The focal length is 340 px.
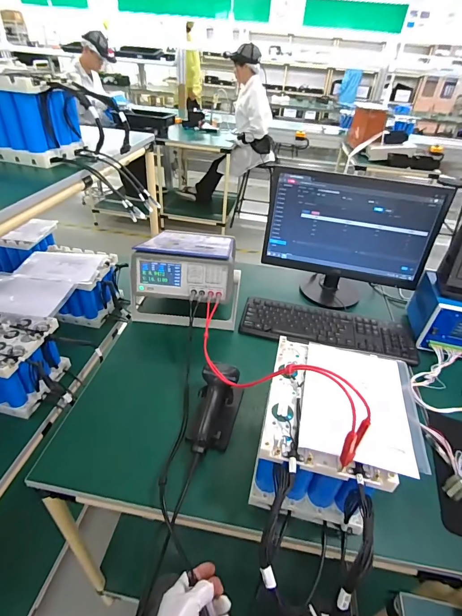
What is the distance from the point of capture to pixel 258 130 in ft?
8.43

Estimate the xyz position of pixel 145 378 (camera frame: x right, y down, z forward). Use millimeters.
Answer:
(-188, 156, 739)

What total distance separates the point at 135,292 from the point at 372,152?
234.7cm

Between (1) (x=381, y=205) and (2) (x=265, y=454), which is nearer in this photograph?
(2) (x=265, y=454)

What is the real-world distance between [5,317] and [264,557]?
78.3 centimetres

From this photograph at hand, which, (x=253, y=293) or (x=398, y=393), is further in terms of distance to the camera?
(x=253, y=293)

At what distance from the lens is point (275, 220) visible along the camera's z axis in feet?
3.07

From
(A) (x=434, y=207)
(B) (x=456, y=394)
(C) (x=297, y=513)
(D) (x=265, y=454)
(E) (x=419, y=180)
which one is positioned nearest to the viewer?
(D) (x=265, y=454)

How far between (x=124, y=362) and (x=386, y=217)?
745 millimetres

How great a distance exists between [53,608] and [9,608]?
16.8 cm

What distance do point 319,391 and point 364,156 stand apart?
2498mm

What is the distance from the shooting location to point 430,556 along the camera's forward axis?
0.52 meters

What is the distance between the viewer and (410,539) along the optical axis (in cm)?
54.5

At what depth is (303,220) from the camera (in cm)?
92.2

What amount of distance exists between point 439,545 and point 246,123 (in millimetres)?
2774

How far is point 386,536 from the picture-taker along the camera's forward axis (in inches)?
21.99

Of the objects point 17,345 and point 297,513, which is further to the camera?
point 17,345

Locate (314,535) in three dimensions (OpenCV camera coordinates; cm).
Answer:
(12.6, 34.3, 50.7)

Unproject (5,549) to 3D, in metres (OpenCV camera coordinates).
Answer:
(-0.544, 0.584, 0.810)

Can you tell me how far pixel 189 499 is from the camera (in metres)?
0.54

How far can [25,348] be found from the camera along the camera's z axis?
74.4 centimetres

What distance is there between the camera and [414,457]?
1.431 ft

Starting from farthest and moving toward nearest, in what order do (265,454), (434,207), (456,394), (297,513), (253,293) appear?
(253,293), (434,207), (456,394), (297,513), (265,454)
